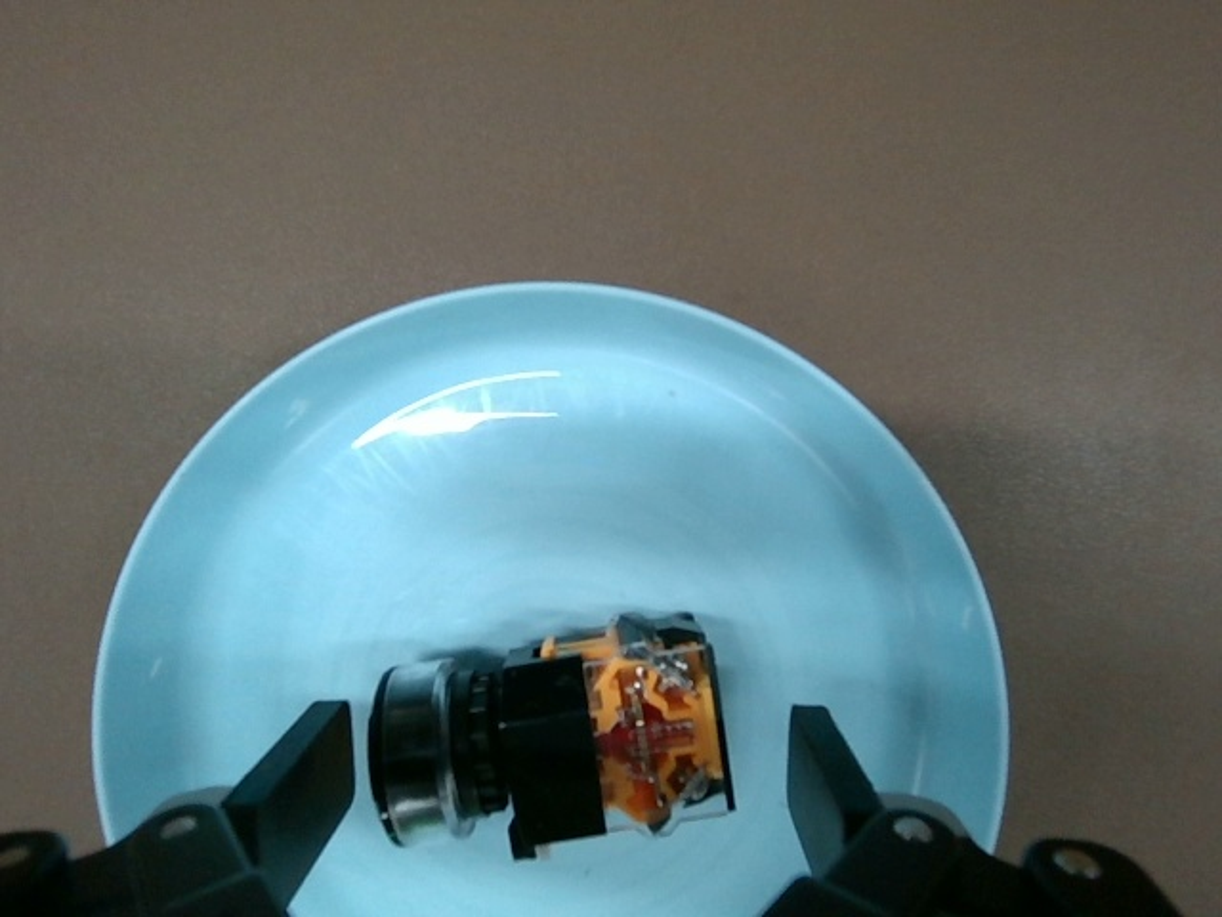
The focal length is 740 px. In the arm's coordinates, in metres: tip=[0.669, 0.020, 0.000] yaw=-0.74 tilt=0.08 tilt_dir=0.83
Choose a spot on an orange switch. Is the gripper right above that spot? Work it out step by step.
Orange switch: at (556, 751)
Spot straight below the gripper: (570, 746)
Offset right in the picture: about -0.002 m
Offset up in the picture: about 0.009 m
Picture right, in the arm's axes = (cos(yaw), sin(yaw)) = (cos(-0.74), sin(-0.74)) = (0.738, -0.674)
Picture up, in the arm's axes = (-sin(yaw), cos(yaw)) = (0.674, 0.738)
Move = offset right * picture right + offset up * picture up = -0.002 * (0.738, -0.674) + 0.009 * (0.674, 0.738) = (0.005, 0.008) m
New position = tip + move = (0.669, 0.020) + (0.005, 0.008) = (0.674, 0.028) m
Distance to move = sqrt(0.005^2 + 0.008^2) = 0.009 m
Lined up (within 0.02 m)? 0.009 < 0.02, so yes
